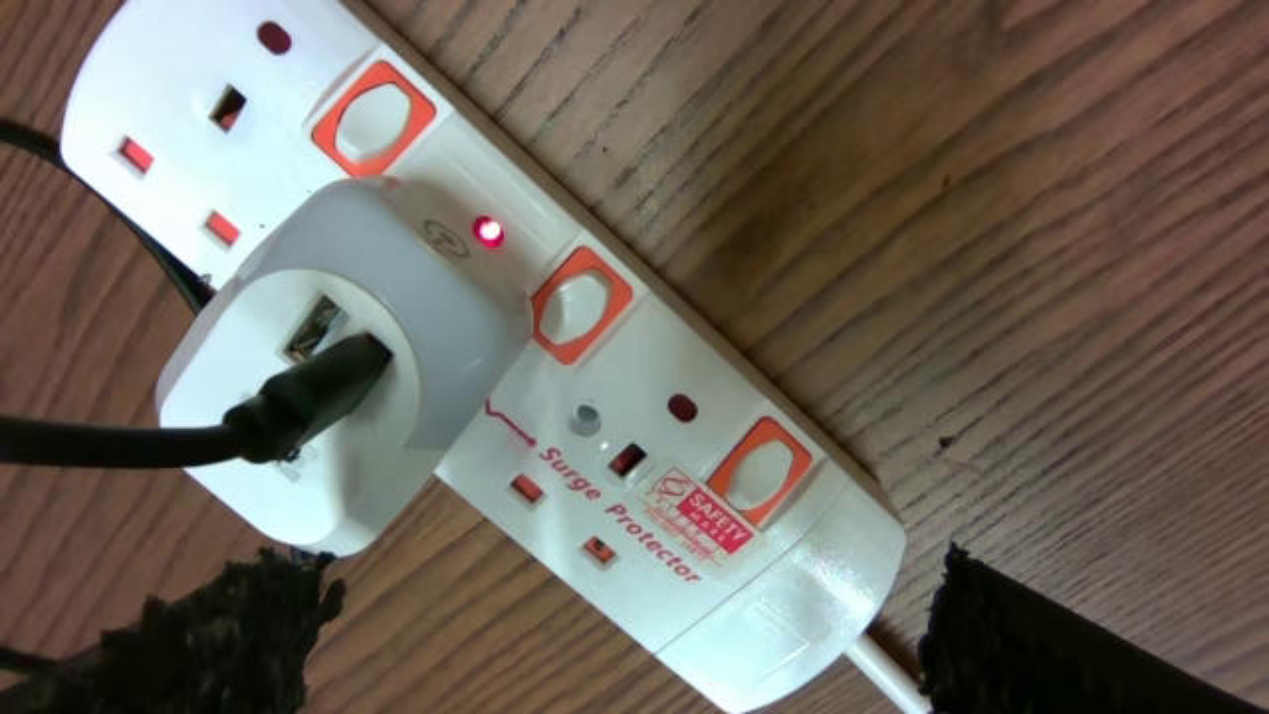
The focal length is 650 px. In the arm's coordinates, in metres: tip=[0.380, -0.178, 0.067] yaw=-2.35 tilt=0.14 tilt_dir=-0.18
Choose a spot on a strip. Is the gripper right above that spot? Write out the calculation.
Strip: at (655, 494)
Spot straight below the gripper: (646, 450)
Gap right in the picture ≈ 0.001 m
Gap up in the picture ≈ -0.010 m
Picture right, in the arm's axes = (cos(yaw), sin(yaw)) = (cos(-2.35), sin(-2.35)) = (-0.703, -0.711)
Picture up, in the arm's axes = (-sin(yaw), cos(yaw)) = (0.711, -0.703)
Move = gap right × picture right + gap up × picture up = 0.001 × (-0.703, -0.711) + (-0.010) × (0.711, -0.703) = (-0.008, 0.006) m
New position = tip + move = (0.380, -0.178) + (-0.008, 0.006) = (0.372, -0.172) m
Length of the move = √((-0.008)² + 0.006²) = 0.010 m
Lined up (within 0.02 m)? 0.010 < 0.02, so yes
